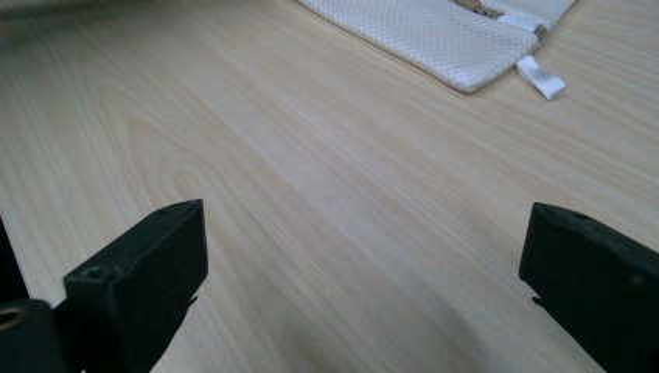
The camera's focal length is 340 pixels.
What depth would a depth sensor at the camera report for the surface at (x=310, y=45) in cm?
about 21.7 cm
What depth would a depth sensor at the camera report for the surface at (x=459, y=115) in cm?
about 17.4 cm
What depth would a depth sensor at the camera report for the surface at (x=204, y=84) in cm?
about 19.9 cm
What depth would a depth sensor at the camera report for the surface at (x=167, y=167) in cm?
about 16.4 cm
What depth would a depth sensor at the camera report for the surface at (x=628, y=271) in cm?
about 6.0 cm
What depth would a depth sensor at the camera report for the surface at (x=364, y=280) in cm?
about 12.7 cm
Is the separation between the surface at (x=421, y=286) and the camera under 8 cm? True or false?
false
